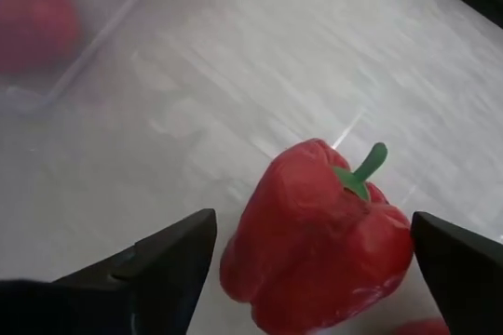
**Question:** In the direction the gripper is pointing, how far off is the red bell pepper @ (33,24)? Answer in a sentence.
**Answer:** The forward offset of the red bell pepper @ (33,24) from the gripper's fingertips along the gripper's pointing direction is 6.1 cm.

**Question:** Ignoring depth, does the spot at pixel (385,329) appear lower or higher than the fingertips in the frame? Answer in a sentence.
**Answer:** In the frame, the spot at pixel (385,329) appears lower than the fingertips.

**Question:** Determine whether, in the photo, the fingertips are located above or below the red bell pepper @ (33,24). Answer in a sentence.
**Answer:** The fingertips appear below the red bell pepper @ (33,24) in the photo.

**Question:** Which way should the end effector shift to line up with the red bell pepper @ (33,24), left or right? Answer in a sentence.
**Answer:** Measured against the claw, the red bell pepper @ (33,24) lies left.

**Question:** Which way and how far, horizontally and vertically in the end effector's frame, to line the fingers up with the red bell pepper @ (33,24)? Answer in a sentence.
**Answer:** The in-plane displacement from the gripper axis to the red bell pepper @ (33,24) amounts to 13.1 cm left and 7.0 cm up.

